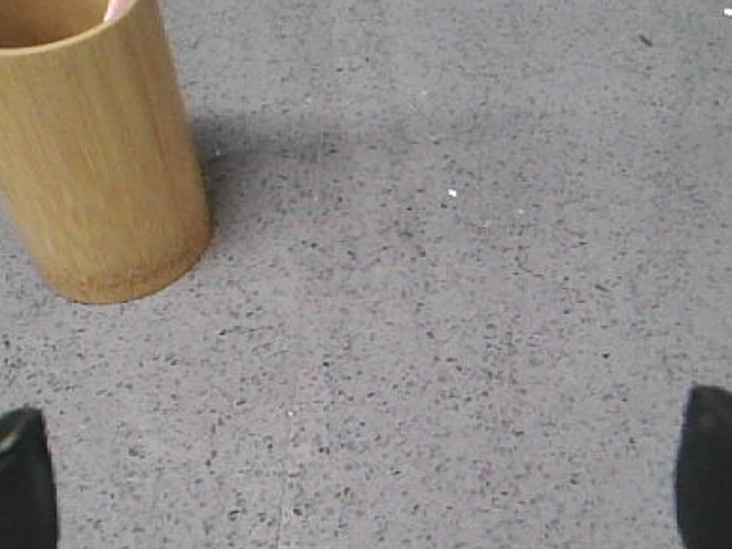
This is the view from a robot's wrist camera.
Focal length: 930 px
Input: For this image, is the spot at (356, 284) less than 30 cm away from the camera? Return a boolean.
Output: False
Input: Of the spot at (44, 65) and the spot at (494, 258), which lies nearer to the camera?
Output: spot at (44, 65)
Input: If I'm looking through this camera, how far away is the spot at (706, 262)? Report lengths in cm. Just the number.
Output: 38.9
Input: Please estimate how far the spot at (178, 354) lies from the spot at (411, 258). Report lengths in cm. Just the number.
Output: 10.4
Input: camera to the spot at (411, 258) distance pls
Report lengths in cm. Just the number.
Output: 39.7
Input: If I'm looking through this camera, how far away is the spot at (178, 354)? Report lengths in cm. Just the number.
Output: 36.9
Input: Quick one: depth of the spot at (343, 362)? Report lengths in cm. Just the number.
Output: 36.4
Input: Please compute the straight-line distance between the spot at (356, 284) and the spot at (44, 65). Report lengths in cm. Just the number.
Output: 15.5
